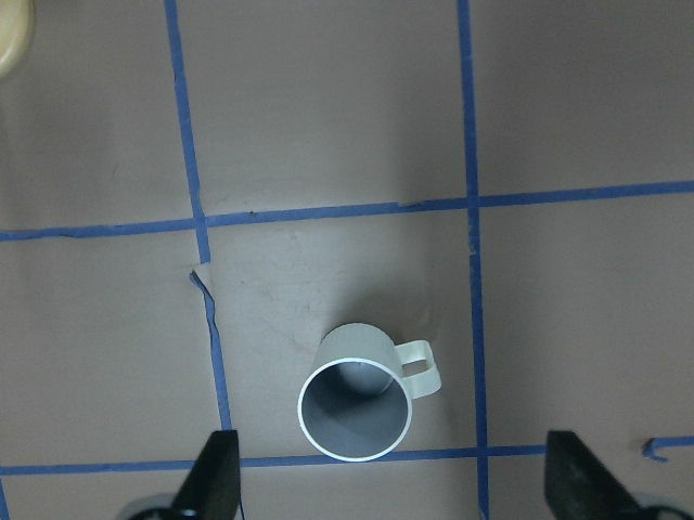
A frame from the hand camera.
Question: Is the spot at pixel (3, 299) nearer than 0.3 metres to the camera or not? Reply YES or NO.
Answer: NO

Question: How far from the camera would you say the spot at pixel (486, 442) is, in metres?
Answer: 0.474

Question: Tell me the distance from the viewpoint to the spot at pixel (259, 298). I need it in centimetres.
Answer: 45.6

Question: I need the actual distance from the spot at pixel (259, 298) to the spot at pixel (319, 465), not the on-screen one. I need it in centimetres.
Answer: 17.4

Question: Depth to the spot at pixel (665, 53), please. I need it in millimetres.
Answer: 407

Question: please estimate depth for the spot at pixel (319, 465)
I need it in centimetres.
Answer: 48.5

